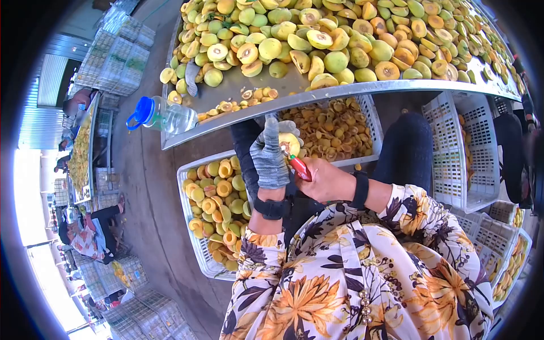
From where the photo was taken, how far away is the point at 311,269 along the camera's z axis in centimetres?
23.6

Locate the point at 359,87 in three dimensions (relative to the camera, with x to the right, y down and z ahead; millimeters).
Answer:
(178, -199, 327)

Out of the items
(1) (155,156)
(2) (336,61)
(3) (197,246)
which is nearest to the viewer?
(2) (336,61)

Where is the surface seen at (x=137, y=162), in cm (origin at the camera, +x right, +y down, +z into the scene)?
(-123.0, -11.5, 112.4)

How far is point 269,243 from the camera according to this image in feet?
1.007

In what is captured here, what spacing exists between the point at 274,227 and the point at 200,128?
341 millimetres

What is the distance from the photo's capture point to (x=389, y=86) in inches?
12.02

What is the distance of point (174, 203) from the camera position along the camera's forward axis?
103.2 cm

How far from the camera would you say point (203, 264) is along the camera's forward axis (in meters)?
0.675

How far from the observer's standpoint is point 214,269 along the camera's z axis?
2.321ft

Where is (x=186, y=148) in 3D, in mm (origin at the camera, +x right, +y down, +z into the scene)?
(-598, -176, 993)

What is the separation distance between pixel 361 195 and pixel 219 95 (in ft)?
1.673

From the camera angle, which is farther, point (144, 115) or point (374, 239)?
point (144, 115)

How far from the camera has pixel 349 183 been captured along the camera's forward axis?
25.5 cm

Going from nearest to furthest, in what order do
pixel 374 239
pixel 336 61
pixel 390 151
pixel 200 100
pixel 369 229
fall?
pixel 374 239 → pixel 369 229 → pixel 336 61 → pixel 390 151 → pixel 200 100

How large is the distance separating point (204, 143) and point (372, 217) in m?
0.933

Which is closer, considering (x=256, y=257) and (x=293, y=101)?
(x=256, y=257)

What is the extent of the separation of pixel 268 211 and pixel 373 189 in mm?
179

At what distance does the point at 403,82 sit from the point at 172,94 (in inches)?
27.21

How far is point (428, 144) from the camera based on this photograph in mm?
298

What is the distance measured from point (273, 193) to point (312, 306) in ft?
0.625

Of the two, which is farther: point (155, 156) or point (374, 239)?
point (155, 156)

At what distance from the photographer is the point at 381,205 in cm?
24.0
